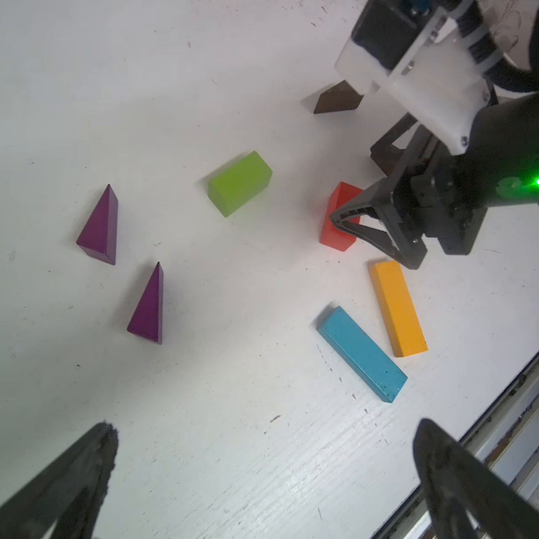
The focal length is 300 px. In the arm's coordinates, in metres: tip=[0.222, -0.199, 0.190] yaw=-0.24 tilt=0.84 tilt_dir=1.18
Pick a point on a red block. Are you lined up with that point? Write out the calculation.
Red block: pixel (344, 189)
Where the gripper would land if lowered straight down: (231, 405)
Gap right in the image ≈ 0.107 m
Gap up in the image ≈ 0.195 m
Image right, in the arm's axes = (cos(yaw), sin(yaw)) = (cos(-0.24), sin(-0.24)) = (0.971, -0.238)
Image up, in the arm's axes = (-sin(yaw), cos(yaw)) = (0.238, 0.971)
Move = gap right × image right + gap up × image up = 0.107 × (0.971, -0.238) + 0.195 × (0.238, 0.971) = (0.150, 0.164) m
Target = tip + move = (0.222, -0.199) + (0.150, 0.164) = (0.372, -0.035) m
Distance to move = √(0.150² + 0.164²) = 0.222 m
Lined up (within 0.02 m)? 0.222 ≥ 0.02, so no
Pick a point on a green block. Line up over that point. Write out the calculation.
Green block: pixel (245, 178)
Where the gripper would land if lowered straight down: (231, 405)
Gap right in the image ≈ 0.004 m
Gap up in the image ≈ 0.194 m
Image right, in the arm's axes = (cos(yaw), sin(yaw)) = (cos(-0.24), sin(-0.24)) = (0.971, -0.238)
Image up, in the arm's axes = (-sin(yaw), cos(yaw)) = (0.238, 0.971)
Move = gap right × image right + gap up × image up = 0.004 × (0.971, -0.238) + 0.194 × (0.238, 0.971) = (0.050, 0.187) m
Target = tip + move = (0.222, -0.199) + (0.050, 0.187) = (0.272, -0.012) m
Distance to move = √(0.050² + 0.187²) = 0.194 m
Lined up already (within 0.02 m)? 0.194 ≥ 0.02, so no
